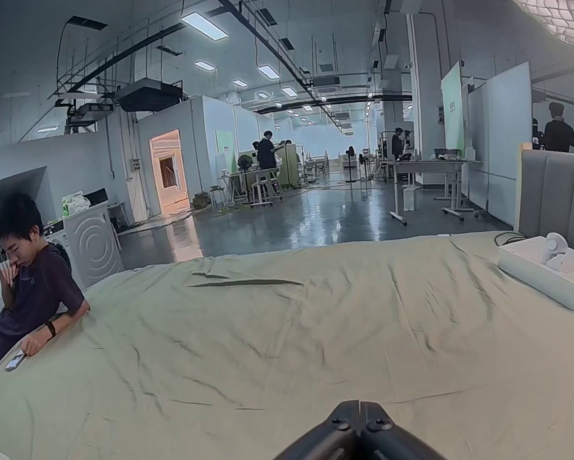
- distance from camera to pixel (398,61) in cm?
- 597.5 cm
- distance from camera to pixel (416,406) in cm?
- 29.3 cm
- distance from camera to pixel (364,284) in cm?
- 68.5 cm
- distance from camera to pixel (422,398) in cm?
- 30.4 cm
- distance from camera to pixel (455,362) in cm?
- 35.1 cm
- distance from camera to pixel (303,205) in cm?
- 506.2 cm
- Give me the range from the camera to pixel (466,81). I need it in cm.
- 335.3 cm
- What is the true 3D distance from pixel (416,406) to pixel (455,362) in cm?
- 11.7 cm
